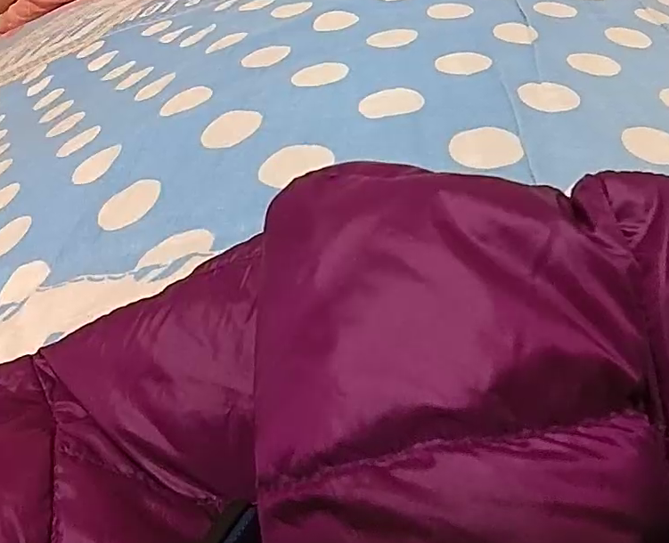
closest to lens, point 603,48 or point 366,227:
point 366,227
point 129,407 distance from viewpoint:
11 centimeters
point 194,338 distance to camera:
11 centimeters
